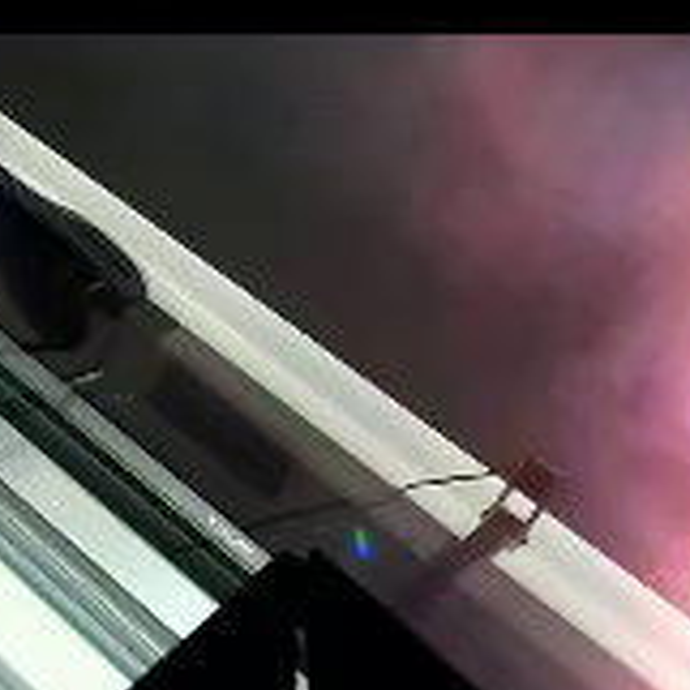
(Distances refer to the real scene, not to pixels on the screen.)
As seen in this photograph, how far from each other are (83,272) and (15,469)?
0.321ft

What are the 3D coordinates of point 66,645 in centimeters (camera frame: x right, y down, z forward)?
(-12.3, 13.2, 41.7)

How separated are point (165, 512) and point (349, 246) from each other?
148 mm

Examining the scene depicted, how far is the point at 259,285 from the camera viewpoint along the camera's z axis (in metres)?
0.388

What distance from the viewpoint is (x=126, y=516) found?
16.83 inches

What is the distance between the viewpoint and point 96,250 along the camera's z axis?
432mm

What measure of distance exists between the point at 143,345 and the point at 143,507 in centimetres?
7.2

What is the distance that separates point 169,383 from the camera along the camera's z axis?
16.81 inches

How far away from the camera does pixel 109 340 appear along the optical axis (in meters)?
0.436

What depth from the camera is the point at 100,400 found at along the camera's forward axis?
1.447ft

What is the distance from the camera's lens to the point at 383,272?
36.5cm

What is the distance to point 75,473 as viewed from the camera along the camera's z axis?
1.426 ft

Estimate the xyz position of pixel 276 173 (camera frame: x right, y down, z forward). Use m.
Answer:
(-0.026, -0.064, 0.378)

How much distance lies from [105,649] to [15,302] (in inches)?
6.53

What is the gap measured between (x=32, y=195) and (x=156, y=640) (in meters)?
0.207

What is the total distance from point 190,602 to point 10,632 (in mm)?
85

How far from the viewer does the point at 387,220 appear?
1.186 ft

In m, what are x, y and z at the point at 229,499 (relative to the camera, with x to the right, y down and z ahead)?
(-0.050, 0.067, 0.419)
